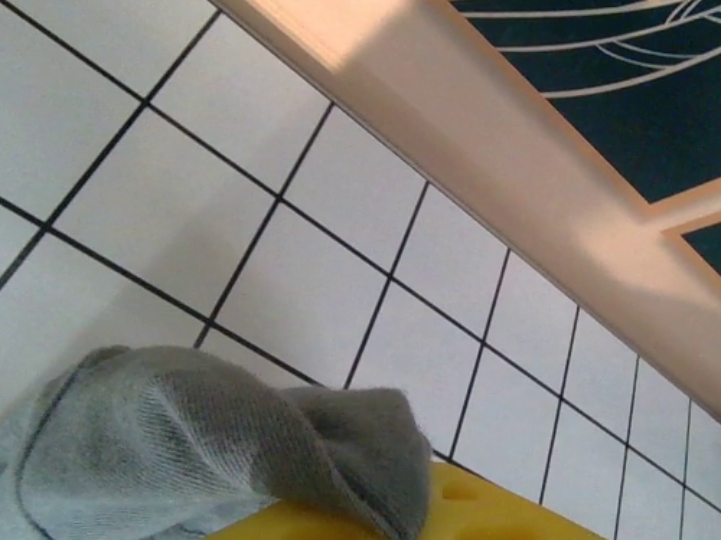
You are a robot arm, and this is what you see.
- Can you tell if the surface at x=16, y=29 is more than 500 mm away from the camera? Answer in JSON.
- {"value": false}
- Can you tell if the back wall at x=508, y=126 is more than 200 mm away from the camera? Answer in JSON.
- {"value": true}
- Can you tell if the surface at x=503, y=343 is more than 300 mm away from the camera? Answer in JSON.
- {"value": true}
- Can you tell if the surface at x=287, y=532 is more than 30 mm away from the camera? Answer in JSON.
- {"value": true}
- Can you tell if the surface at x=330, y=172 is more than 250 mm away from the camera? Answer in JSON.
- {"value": true}
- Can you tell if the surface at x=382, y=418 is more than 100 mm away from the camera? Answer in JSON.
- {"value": false}
